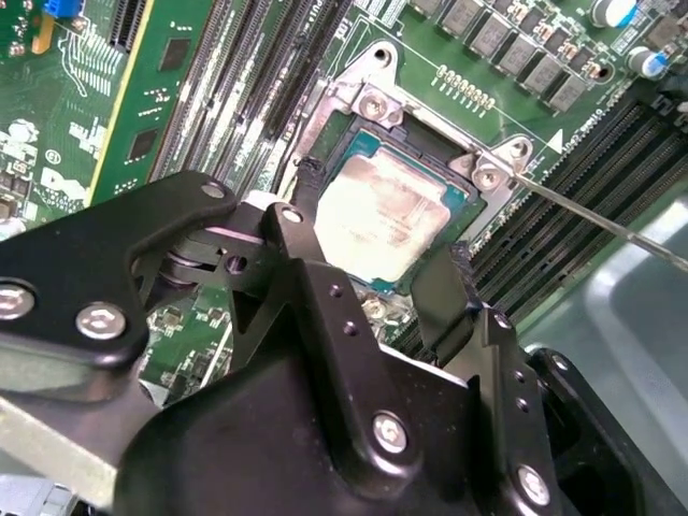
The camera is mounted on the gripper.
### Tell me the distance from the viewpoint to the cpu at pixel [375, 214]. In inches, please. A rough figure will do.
6 inches.

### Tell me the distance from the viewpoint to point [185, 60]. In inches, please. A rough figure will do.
5 inches.

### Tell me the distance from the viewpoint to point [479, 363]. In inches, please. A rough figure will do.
4 inches.

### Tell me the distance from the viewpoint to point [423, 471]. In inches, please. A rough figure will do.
3 inches.

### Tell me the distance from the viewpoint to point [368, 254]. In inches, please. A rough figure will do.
6 inches.

